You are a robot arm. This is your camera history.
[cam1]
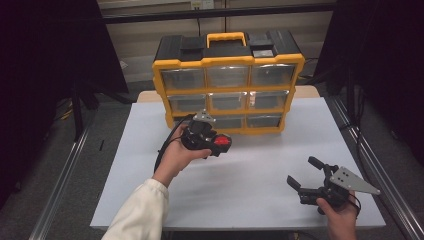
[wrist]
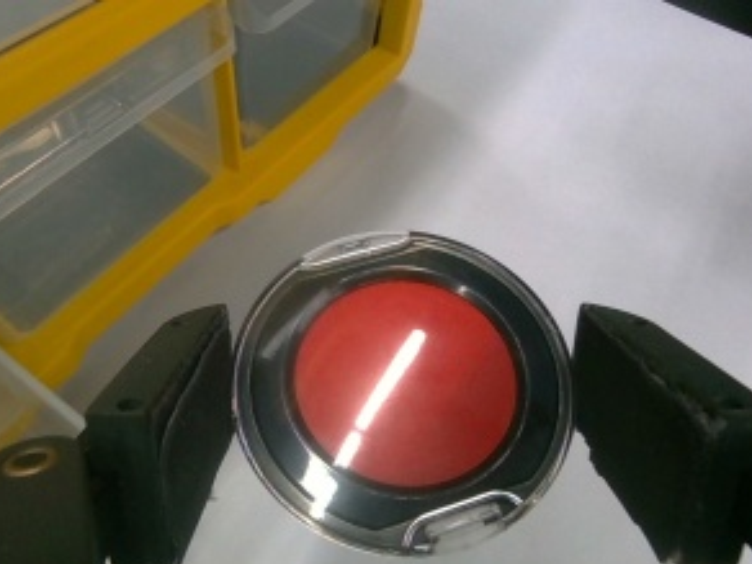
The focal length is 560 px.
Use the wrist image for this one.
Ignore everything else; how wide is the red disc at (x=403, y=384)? I'd put it at 1.4 inches.
